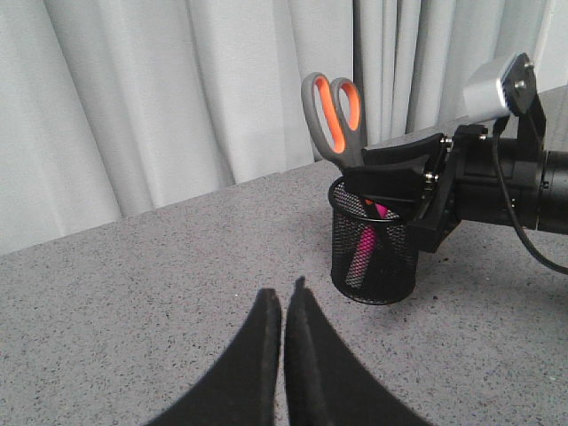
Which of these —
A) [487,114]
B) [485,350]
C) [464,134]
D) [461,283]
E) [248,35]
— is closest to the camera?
[487,114]

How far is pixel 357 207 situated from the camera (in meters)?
0.382

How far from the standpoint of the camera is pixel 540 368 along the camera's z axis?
339 mm

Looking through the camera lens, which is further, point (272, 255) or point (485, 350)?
point (272, 255)

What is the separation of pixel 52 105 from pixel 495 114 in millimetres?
397

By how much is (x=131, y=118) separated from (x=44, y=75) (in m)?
0.099

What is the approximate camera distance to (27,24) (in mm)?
396

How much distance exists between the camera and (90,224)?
1.712 ft

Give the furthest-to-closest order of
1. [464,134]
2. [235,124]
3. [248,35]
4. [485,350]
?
1. [235,124]
2. [248,35]
3. [485,350]
4. [464,134]

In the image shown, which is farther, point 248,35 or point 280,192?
point 280,192

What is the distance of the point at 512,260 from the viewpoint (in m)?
0.446

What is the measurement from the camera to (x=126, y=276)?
1.474 ft

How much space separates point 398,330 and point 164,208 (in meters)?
0.326

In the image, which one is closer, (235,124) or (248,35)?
(248,35)

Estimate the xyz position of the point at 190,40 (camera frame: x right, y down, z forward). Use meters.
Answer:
(-0.110, -0.180, 0.512)

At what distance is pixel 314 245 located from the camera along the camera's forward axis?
48.3cm

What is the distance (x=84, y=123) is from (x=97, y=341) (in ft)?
0.748

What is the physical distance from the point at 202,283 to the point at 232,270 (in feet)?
0.108

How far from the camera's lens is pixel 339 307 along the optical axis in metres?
0.400

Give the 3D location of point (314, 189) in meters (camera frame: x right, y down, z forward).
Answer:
(0.040, -0.008, 0.585)

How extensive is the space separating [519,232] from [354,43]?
0.441m

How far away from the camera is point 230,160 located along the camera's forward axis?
599mm

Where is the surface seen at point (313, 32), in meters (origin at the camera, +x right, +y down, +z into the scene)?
(0.040, -0.221, 0.597)
